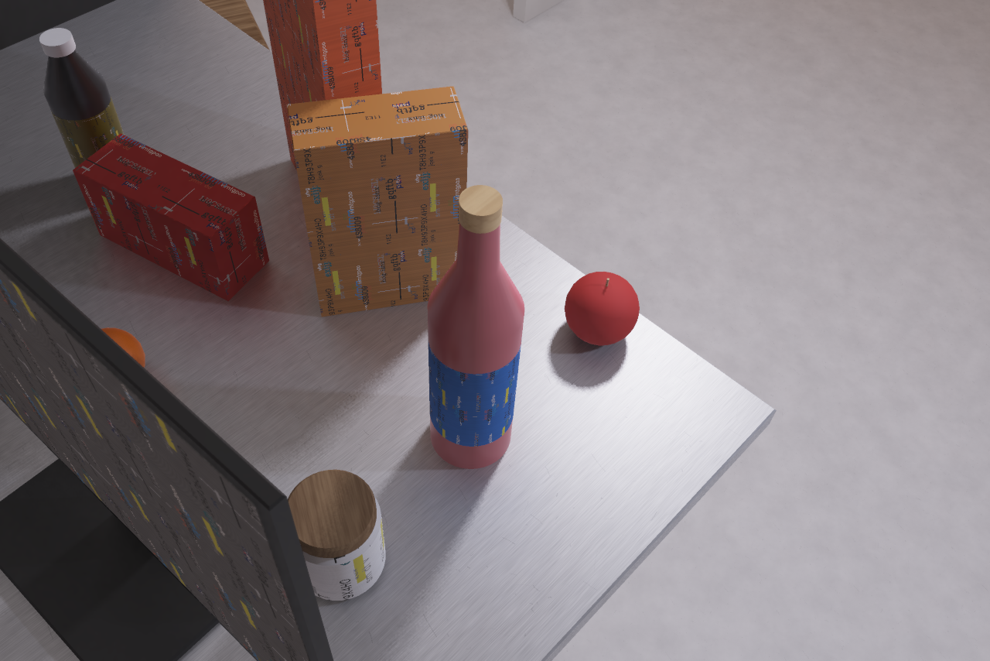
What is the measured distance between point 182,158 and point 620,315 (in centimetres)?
55.7

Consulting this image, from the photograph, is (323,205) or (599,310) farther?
(599,310)

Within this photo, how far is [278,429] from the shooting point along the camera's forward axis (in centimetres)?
85.3

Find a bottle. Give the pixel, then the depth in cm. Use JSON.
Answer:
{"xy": [474, 340], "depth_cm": 68.8}

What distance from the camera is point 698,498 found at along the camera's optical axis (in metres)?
0.850

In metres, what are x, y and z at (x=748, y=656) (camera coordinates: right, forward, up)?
(0.415, 1.498, -0.534)

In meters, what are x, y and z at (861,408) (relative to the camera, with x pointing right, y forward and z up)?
(0.727, 1.813, -0.154)

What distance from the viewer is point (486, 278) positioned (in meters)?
0.664

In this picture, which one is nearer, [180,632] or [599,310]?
[180,632]

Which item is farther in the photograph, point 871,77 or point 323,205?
point 871,77

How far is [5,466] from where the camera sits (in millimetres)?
817

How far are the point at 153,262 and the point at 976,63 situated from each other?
95.27 inches

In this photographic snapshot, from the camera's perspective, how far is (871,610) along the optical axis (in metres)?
1.557

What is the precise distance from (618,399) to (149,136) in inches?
25.39

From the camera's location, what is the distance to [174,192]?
0.905 metres

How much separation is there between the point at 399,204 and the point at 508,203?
4.277 feet

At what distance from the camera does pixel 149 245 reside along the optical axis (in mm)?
948

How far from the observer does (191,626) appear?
0.727m
